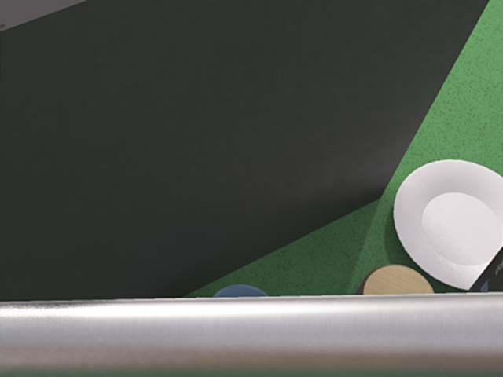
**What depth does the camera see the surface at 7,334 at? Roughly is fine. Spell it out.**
Sixty-two centimetres.

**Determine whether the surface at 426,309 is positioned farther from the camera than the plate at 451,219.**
No.

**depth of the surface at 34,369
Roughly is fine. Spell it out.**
Sixty-two centimetres.

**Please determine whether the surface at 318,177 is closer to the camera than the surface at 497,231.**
Yes.

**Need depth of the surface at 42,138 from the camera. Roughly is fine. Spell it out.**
Seventy-nine centimetres.

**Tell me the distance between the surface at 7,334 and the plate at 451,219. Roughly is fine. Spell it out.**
Seventy-nine centimetres.

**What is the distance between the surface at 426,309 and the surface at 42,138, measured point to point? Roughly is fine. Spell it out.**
Thirty-two centimetres.

